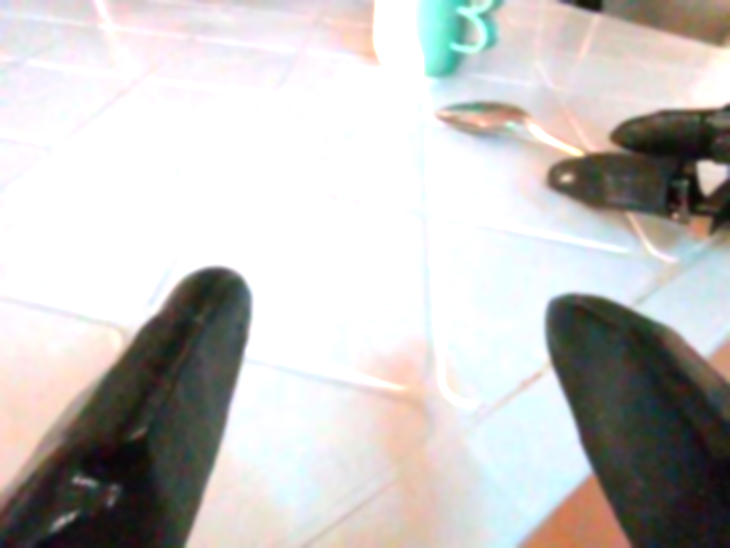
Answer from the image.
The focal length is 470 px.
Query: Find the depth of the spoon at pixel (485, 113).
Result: about 30cm
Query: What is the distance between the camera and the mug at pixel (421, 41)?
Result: about 34cm
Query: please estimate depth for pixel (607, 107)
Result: about 34cm
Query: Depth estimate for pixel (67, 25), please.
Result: about 43cm
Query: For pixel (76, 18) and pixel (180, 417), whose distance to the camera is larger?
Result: pixel (76, 18)
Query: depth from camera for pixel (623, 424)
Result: about 7cm
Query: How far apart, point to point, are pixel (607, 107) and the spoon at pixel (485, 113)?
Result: about 11cm
